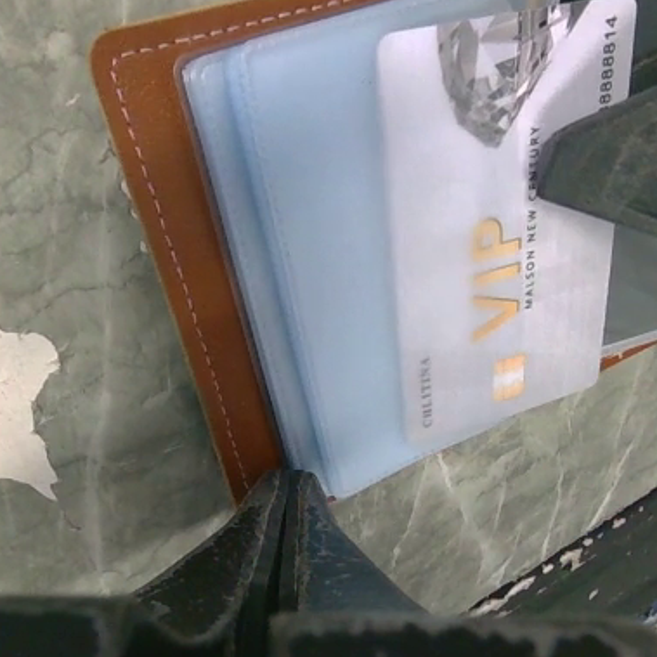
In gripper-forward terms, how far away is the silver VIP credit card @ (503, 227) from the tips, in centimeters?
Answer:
around 3.4cm
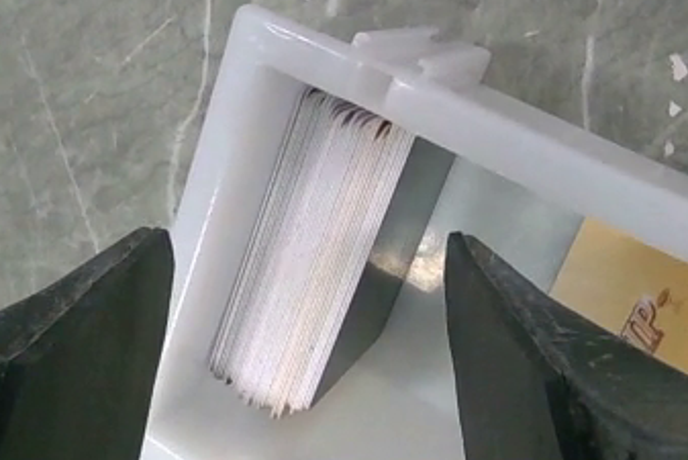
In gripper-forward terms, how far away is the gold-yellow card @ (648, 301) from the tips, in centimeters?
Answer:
around 2.4cm
